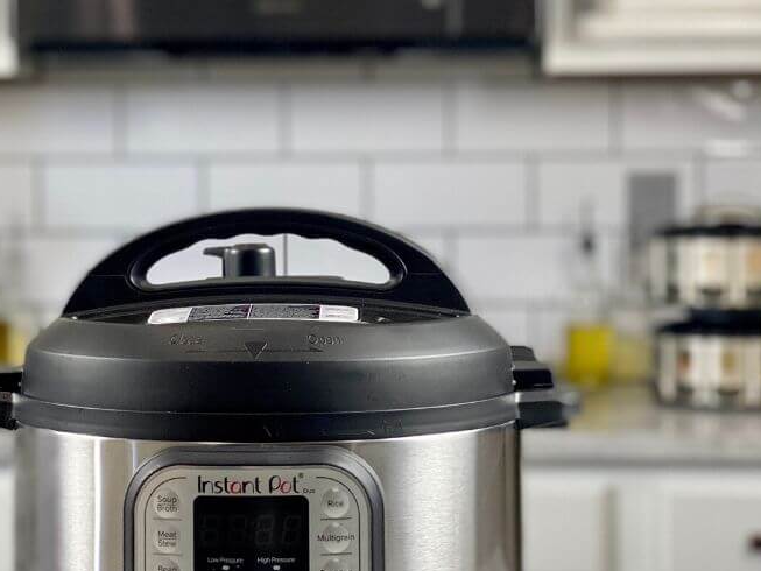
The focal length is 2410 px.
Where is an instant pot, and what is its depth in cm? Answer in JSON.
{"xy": [269, 550], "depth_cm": 113.1}
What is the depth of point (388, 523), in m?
1.139
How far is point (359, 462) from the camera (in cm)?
113.1
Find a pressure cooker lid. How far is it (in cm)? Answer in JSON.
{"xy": [268, 345], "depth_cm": 113.3}
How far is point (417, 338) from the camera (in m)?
1.153
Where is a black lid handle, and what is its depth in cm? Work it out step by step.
Position in the image: (266, 221)
Opposite edges: (91, 270), (430, 260)
Size in pixels = sqrt((430 - 91)^2 + (270 - 260)^2) = 339 px
True size: about 17.6 cm
Depth = focal length * true size / size in pixels = 2410 * 17.6 / 339 = 125.1 cm
